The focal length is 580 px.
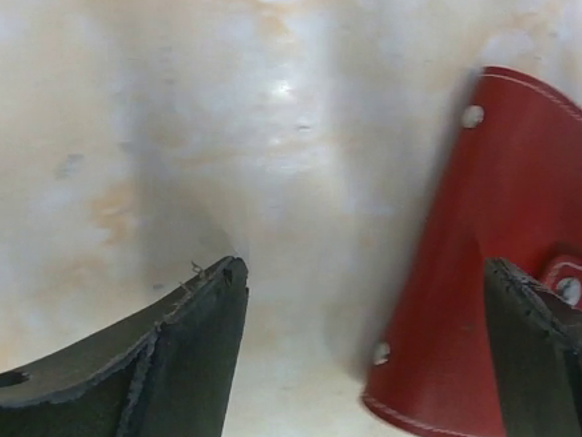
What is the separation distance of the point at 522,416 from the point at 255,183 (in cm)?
8.6

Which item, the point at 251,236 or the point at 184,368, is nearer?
the point at 184,368

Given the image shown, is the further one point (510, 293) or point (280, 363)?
point (280, 363)

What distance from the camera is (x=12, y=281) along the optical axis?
0.465 ft

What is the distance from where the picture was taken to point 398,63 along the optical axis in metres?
0.161

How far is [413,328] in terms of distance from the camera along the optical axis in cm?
16.3

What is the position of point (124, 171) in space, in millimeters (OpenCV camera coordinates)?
(-40, -12, 144)

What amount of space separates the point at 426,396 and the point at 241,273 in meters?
0.064

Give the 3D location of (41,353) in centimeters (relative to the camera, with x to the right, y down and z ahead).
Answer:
(-5.9, 3.2, 14.7)

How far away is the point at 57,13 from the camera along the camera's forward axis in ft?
0.434

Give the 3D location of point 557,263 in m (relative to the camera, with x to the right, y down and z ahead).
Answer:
(0.081, 0.014, 0.167)

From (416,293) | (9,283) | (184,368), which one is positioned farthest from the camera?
(416,293)

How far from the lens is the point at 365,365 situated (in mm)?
178

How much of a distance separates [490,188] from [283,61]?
0.068 m

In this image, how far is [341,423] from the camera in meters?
0.180

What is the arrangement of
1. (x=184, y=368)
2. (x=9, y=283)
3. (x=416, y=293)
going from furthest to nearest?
(x=416, y=293)
(x=9, y=283)
(x=184, y=368)

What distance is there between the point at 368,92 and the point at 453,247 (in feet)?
0.164

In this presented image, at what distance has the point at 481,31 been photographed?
167 millimetres

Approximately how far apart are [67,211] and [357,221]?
0.076 metres

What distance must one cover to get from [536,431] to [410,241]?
8.1cm

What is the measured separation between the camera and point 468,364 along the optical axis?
0.546 ft

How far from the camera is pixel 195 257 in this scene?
0.505 ft
